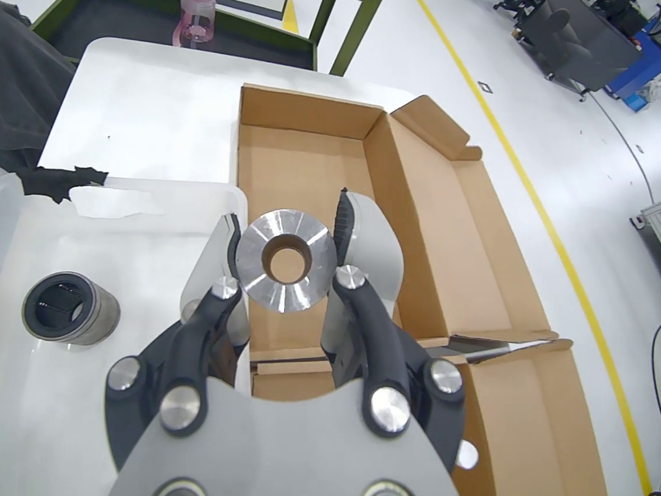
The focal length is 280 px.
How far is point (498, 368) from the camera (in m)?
0.31
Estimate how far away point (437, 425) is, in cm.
6.0
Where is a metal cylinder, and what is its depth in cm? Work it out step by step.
Location: (66, 307)
Endpoints: (66, 342), (76, 273)
Span in the image = √((76 − 66)² + (342 − 273)²) = 70 px
Real span ≈ 5.2 cm
Distance from the camera = focal length × real span / span in the image = 280 × 5.2 / 70 = 20.8 cm
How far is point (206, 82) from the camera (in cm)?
44.3
